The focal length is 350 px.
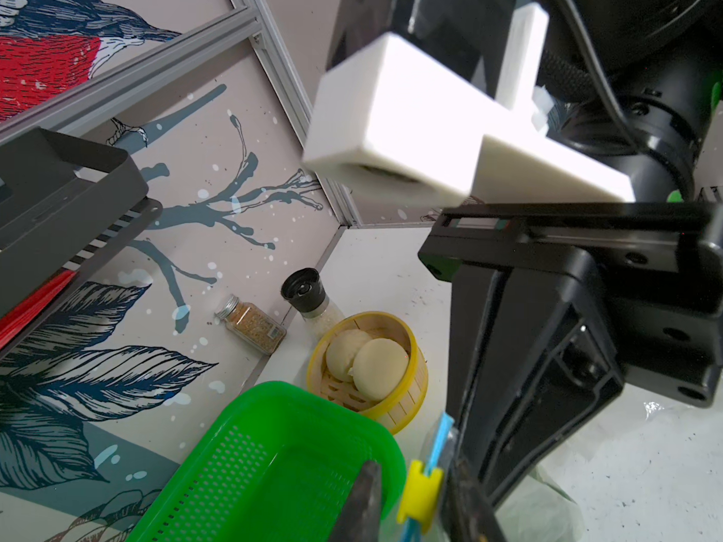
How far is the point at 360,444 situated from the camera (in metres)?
0.404

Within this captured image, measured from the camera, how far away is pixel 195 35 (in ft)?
1.778

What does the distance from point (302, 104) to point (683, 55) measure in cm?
70.4

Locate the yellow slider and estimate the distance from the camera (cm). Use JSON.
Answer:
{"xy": [417, 495], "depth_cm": 8.1}

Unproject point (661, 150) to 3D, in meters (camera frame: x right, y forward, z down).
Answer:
(0.105, 0.109, -0.040)

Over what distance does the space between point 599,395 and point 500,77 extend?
0.110 m

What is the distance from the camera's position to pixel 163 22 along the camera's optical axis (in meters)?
0.556

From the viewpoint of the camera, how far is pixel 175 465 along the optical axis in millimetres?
567

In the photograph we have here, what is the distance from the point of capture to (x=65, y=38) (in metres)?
0.467

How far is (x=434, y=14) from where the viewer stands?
6.3 centimetres

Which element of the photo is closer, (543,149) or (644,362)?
(543,149)

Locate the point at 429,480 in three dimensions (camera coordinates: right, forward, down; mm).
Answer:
(17, 83, 48)

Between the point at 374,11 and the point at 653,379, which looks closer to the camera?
the point at 374,11

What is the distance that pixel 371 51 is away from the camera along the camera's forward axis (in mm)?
64

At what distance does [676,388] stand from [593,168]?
0.079m

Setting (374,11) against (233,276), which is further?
(233,276)

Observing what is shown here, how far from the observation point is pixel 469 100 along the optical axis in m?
0.067

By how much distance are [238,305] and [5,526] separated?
1.103ft
